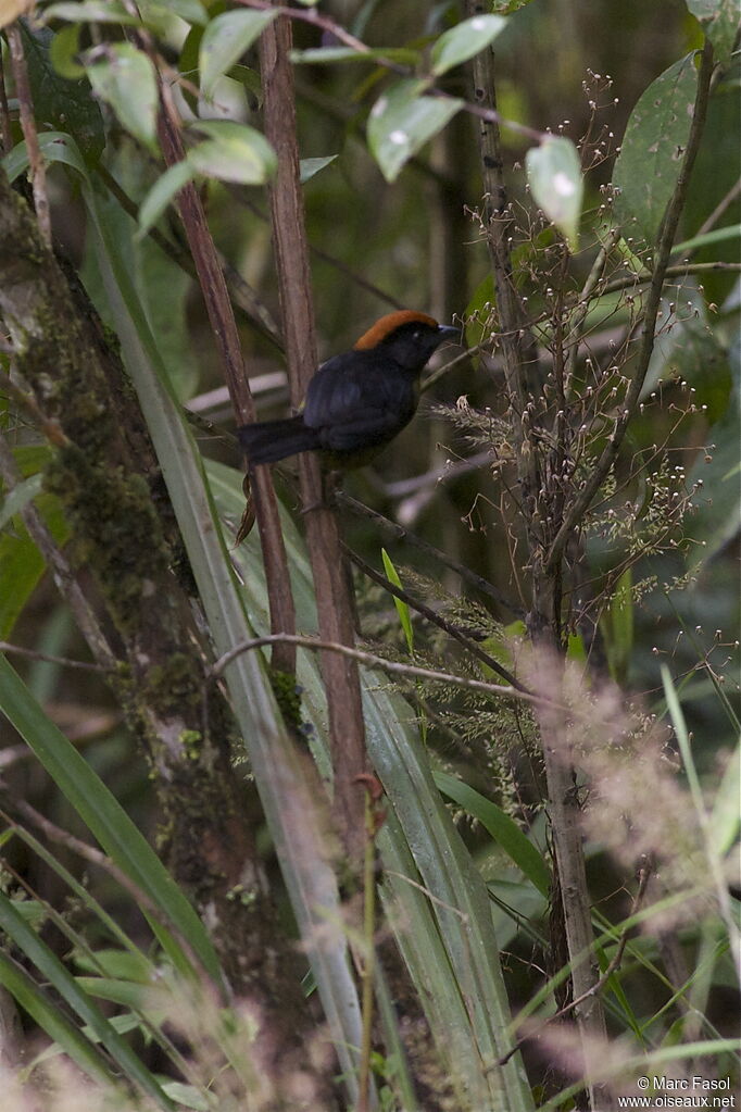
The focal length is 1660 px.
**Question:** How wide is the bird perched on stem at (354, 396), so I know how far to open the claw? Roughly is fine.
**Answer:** About 7 cm.

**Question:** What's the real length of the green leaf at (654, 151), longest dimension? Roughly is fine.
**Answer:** About 12 cm.

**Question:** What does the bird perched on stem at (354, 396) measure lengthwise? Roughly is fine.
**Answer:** About 18 cm.

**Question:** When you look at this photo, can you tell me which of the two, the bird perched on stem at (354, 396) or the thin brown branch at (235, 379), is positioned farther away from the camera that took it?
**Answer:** The bird perched on stem.

